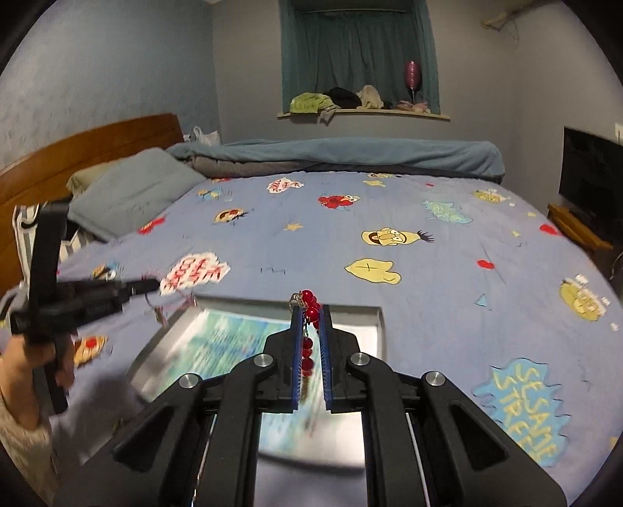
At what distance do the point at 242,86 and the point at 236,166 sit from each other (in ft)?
4.776

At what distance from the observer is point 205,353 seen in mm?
287

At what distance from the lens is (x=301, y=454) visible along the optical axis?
165mm

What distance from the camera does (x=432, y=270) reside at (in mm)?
384

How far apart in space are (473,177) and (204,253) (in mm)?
1116

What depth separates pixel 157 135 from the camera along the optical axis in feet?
4.199

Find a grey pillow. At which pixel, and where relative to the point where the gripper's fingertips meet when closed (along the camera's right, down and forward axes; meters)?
[132, 191], offset (-0.760, -0.309, 0.667)

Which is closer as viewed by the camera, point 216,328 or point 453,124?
point 216,328

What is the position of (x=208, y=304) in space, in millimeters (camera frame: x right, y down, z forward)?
(-161, 78, 356)

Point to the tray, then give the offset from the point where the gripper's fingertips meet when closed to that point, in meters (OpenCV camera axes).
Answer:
(373, 316), offset (0.080, 0.040, 0.158)

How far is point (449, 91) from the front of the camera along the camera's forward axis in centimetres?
150.3

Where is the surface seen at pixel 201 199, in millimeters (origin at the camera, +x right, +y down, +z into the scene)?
(-430, -222, 878)

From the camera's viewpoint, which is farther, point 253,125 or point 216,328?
point 253,125

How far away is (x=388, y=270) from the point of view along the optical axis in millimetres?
404

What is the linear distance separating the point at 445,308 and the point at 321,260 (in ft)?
0.789

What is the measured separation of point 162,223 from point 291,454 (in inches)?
31.13

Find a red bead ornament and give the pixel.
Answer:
(310, 312)

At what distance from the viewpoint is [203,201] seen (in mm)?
869

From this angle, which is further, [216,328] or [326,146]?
[326,146]

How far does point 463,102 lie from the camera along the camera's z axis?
4.954ft
